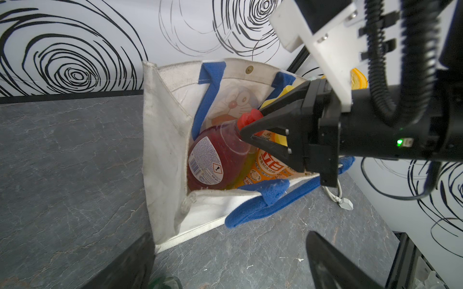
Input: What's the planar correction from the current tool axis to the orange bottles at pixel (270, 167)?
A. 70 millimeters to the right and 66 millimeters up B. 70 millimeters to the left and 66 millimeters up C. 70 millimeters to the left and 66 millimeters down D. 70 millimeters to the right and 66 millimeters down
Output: D. 70 millimeters to the right and 66 millimeters down
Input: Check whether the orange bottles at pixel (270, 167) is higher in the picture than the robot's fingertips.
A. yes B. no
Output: A. yes
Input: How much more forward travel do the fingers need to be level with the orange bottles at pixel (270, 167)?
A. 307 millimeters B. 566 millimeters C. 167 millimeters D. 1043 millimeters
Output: C. 167 millimeters
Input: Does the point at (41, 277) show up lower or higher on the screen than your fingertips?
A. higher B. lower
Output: B. lower
